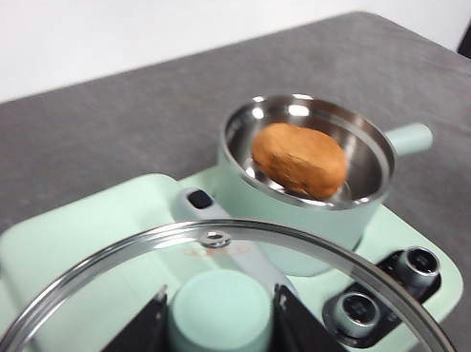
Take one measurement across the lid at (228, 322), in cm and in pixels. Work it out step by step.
Actual span ≈ 15.1 cm
Endpoints: (13, 321), (436, 324)
Apparent span = sqrt((436 - 13)^2 + (324 - 321)^2) = 423 px
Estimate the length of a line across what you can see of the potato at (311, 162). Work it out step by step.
Actual span ≈ 8.9 cm
Endpoints: (251, 145), (346, 173)
Apparent span = sqrt((346 - 251)^2 + (173 - 145)^2) = 99 px
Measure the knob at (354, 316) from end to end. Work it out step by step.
Actual span ≈ 3.6 cm
Endpoints: (346, 334), (366, 294)
Apparent span = sqrt((366 - 346)^2 + (334 - 294)^2) = 45 px
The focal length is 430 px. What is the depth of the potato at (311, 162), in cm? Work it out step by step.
Distance from the camera = focal length * actual span / apparent span = 430 * 8.9 / 99 = 38.7 cm
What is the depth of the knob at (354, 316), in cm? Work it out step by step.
Distance from the camera = focal length * actual span / apparent span = 430 * 3.6 / 45 = 34.4 cm
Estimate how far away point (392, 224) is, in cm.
44.5
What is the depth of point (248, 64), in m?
0.766
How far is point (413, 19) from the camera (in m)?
1.173
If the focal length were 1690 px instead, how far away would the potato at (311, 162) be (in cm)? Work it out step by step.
Distance from the camera = focal length * actual span / apparent span = 1690 * 8.9 / 99 = 151.9 cm
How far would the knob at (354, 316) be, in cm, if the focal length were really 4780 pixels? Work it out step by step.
Distance from the camera = focal length * actual span / apparent span = 4780 * 3.6 / 45 = 382.4 cm
